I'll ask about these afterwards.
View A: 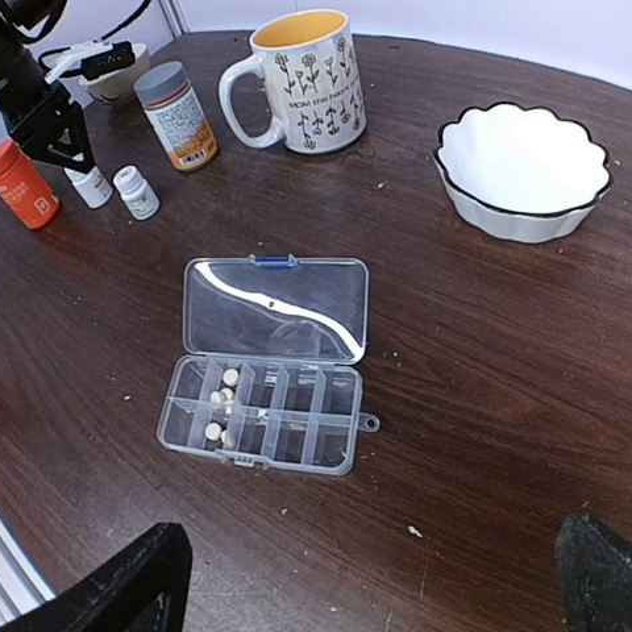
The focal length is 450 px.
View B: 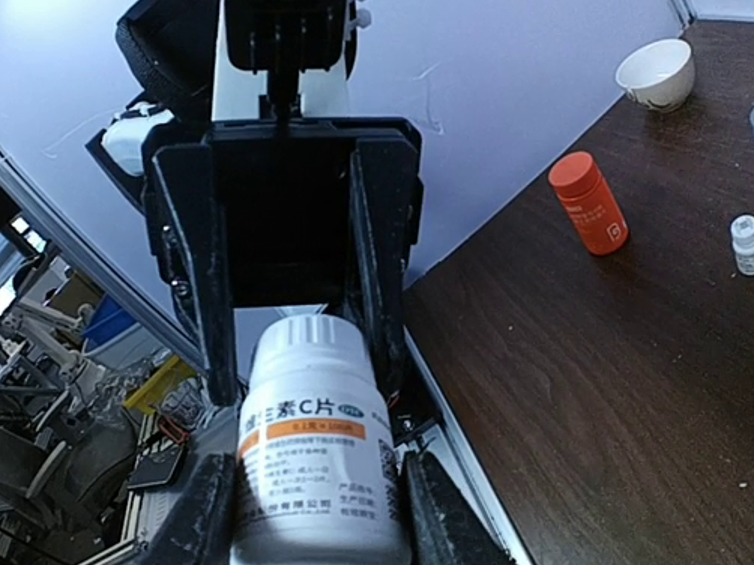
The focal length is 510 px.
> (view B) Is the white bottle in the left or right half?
right
